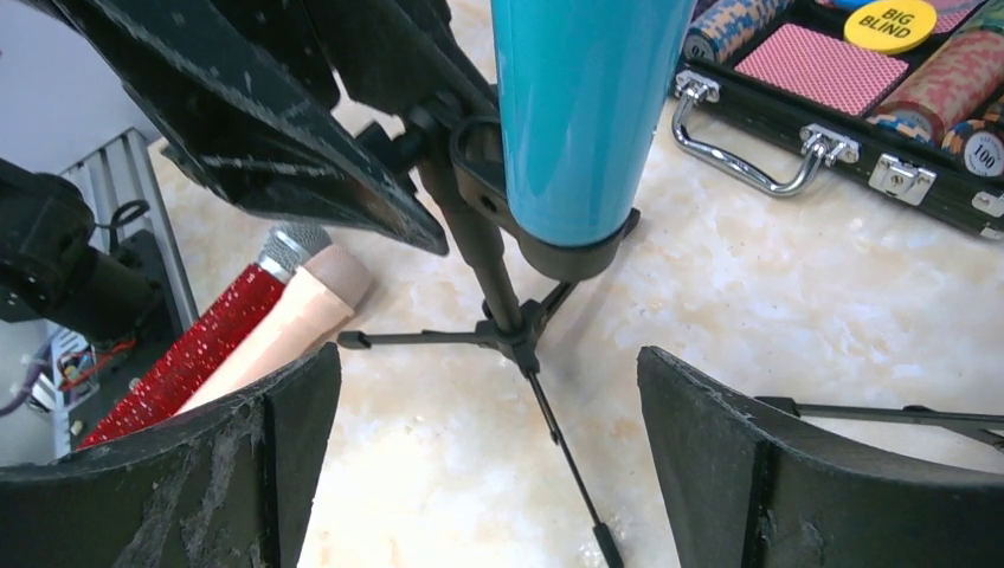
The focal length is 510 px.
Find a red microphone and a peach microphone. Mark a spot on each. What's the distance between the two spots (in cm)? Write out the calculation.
Red microphone: at (200, 349), depth ≈ 34.9 cm
Peach microphone: at (311, 312), depth ≈ 34.3 cm
Gap across the image ≈ 8.3 cm
Depth gap = 34.9 − 34.3 = 0.6 cm
Straight-line distance = √(gap across the image² + depth gap²) = √(8.3² + 0.6²) = 8.3 cm
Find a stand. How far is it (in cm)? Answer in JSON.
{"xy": [510, 328], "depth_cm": 25.4}
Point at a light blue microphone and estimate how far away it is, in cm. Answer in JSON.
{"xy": [587, 52], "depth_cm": 7.8}
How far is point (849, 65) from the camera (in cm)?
33.6
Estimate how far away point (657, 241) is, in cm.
33.7
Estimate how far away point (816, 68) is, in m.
0.343
